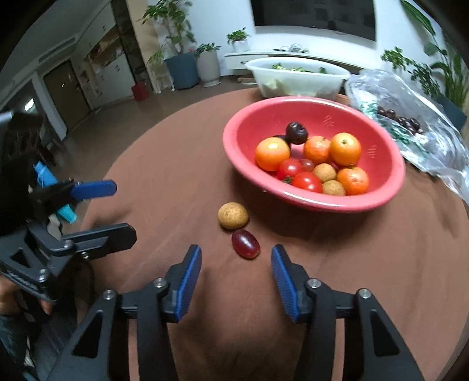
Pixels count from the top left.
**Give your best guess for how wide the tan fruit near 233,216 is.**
~2.6 cm

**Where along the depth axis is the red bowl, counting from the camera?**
~21.4 cm

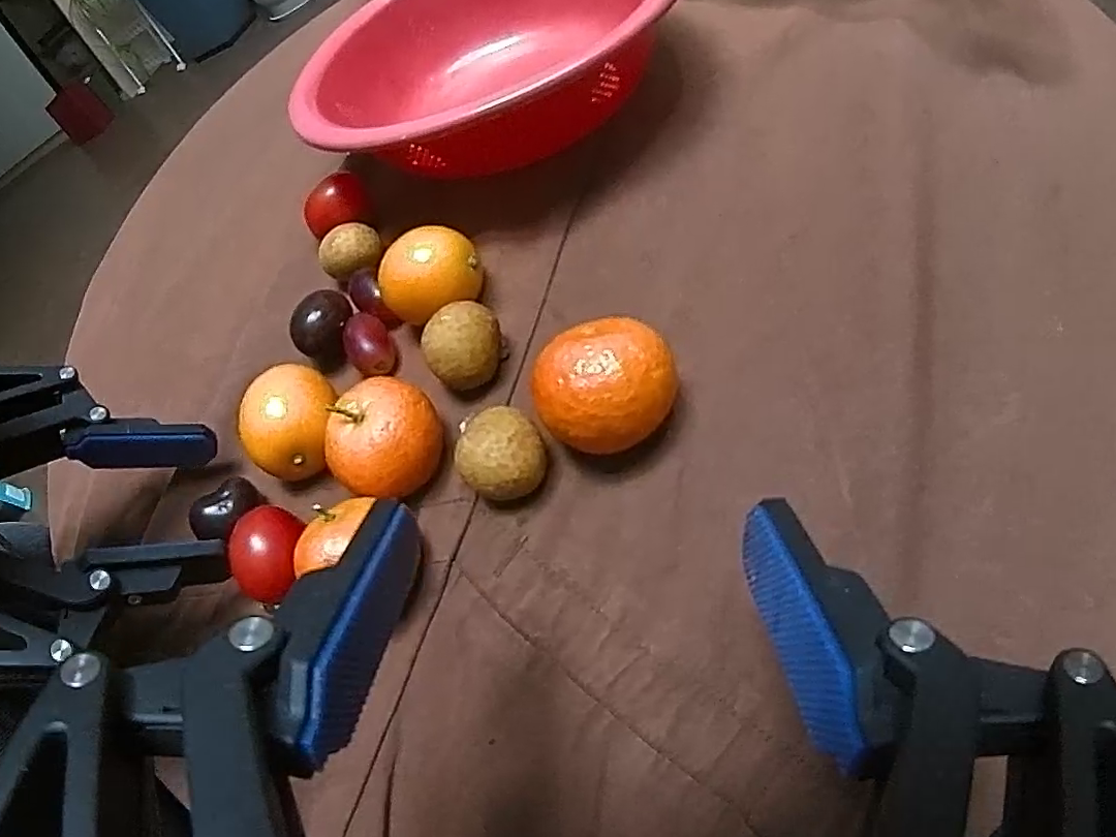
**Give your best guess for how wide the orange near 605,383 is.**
~3.9 cm

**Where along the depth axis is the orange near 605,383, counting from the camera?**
~15.9 cm

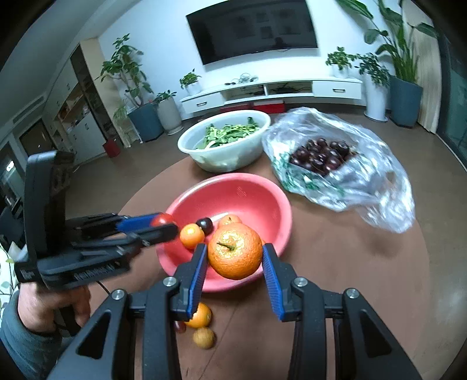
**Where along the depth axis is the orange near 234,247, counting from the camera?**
~10.8 cm

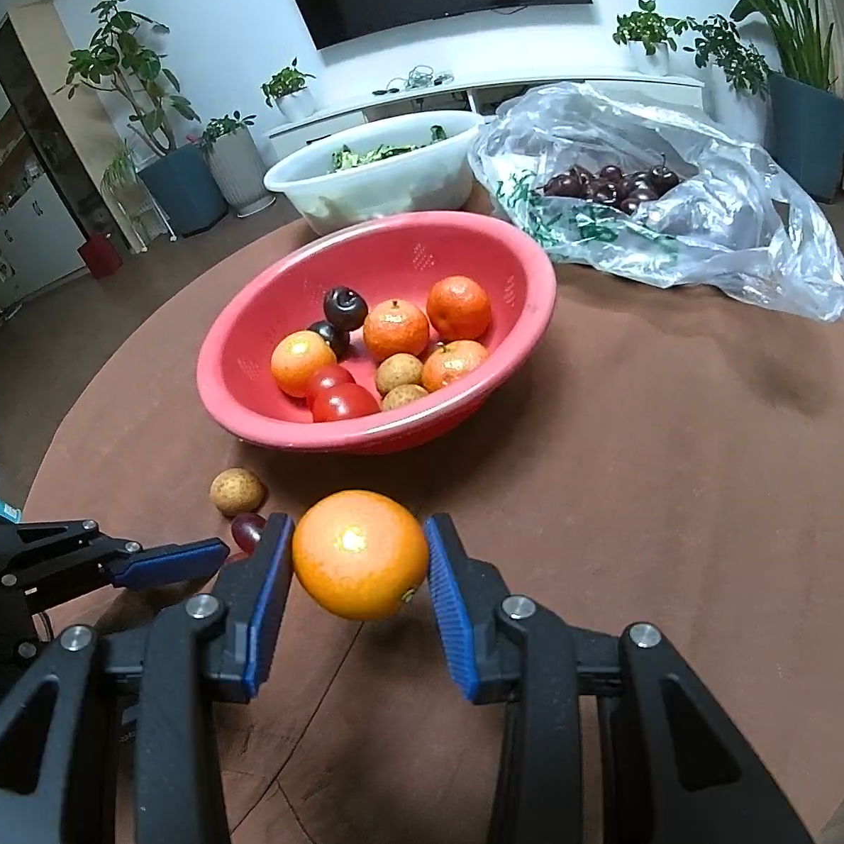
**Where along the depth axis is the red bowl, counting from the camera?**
~28.4 cm

